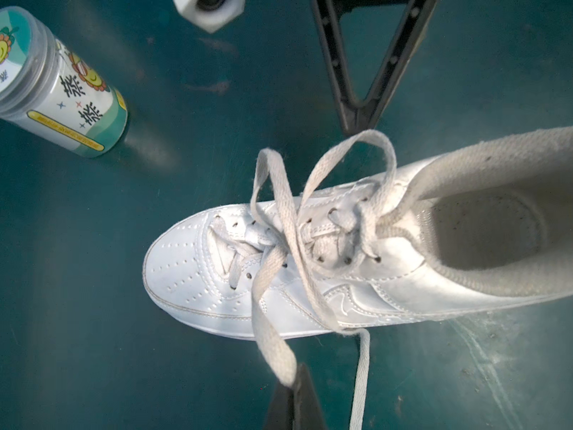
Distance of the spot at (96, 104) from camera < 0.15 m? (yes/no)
no
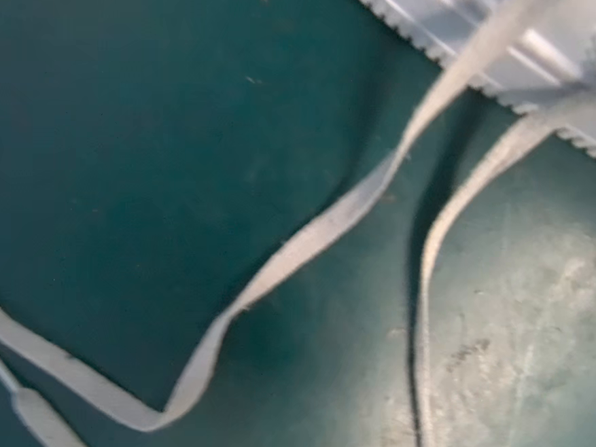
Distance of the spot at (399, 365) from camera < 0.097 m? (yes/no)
no
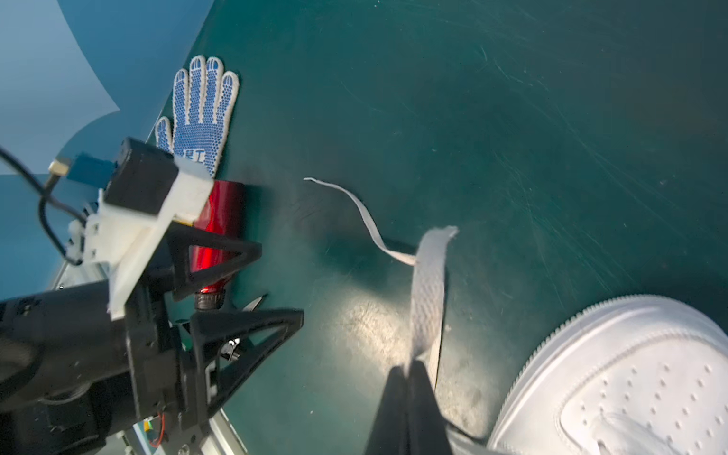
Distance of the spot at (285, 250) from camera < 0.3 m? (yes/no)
no
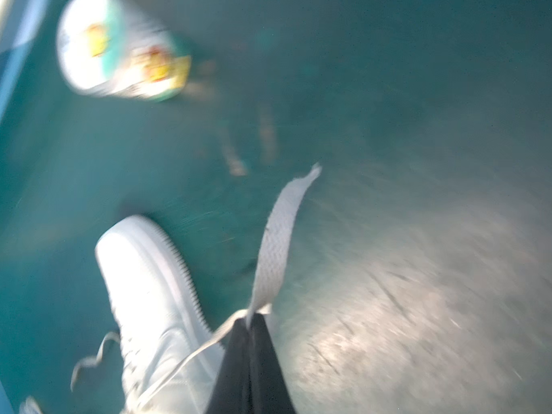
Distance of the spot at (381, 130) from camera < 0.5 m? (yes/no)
yes
